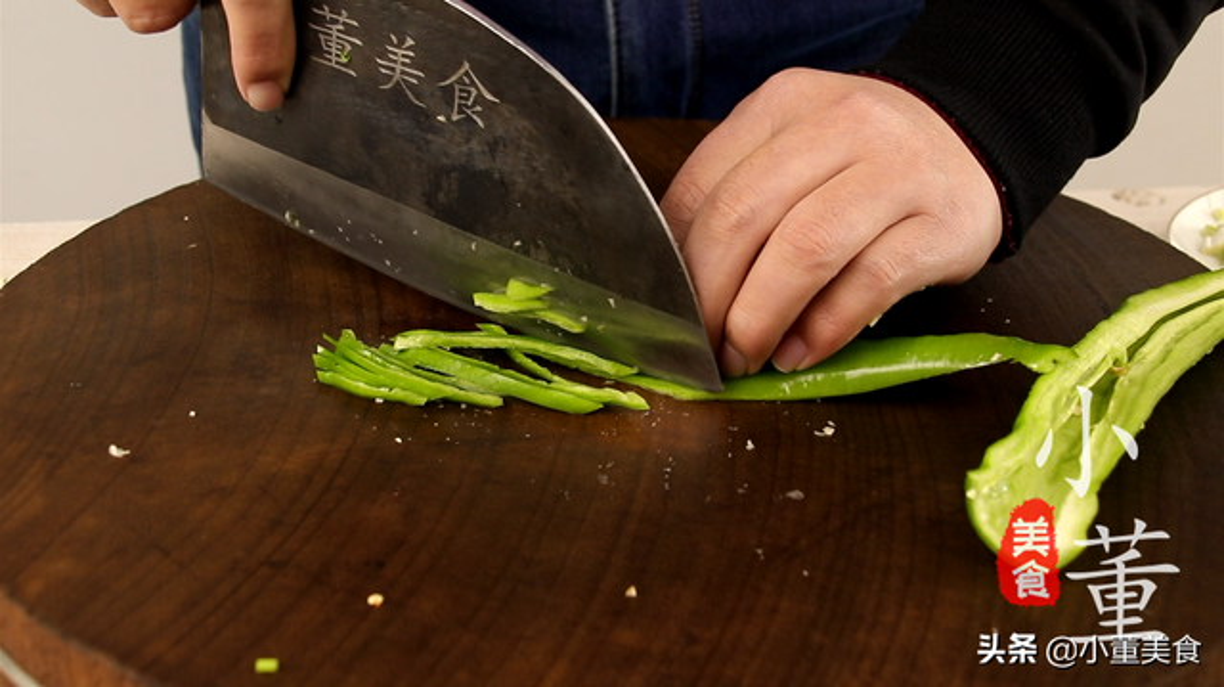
Estimate depth: the green chili pepper at pixel <871, 368>.
Roughly 46.8 centimetres.
